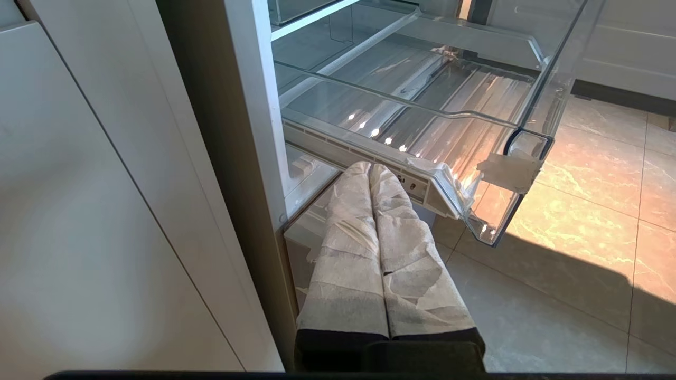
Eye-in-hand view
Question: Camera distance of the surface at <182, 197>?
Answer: approx. 30.3 centimetres

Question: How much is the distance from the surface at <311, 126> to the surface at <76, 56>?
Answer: approx. 23.6 centimetres

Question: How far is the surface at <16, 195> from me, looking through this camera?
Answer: approx. 19.6 centimetres

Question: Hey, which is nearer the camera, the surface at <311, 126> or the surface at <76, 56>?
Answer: the surface at <76, 56>

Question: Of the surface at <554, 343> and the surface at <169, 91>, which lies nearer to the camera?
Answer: the surface at <169, 91>

